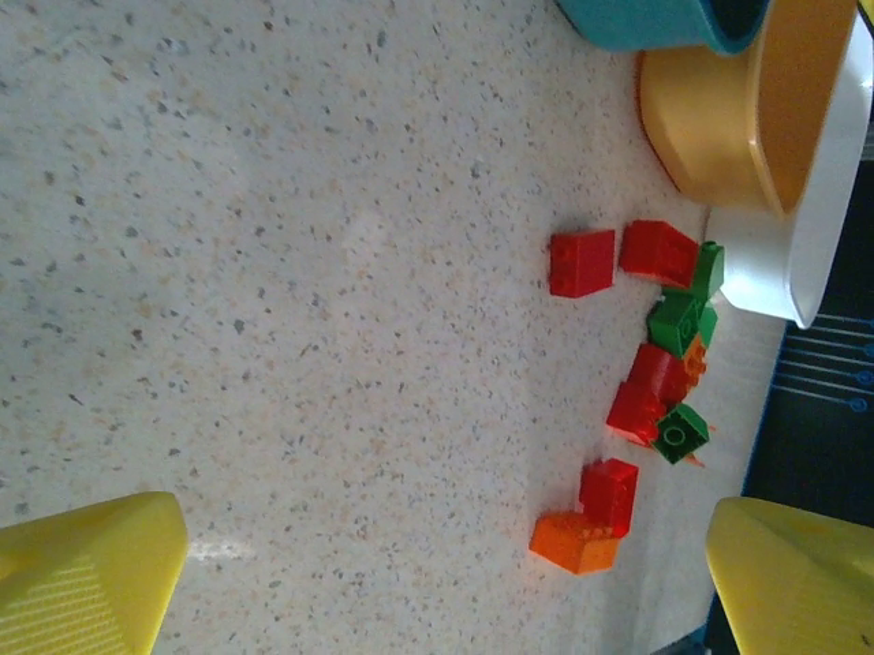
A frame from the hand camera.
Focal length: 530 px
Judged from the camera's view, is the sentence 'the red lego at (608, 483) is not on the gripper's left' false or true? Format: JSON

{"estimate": "true"}

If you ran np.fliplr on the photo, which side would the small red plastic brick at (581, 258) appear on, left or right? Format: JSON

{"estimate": "left"}

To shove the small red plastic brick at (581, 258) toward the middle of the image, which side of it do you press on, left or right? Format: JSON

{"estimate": "right"}

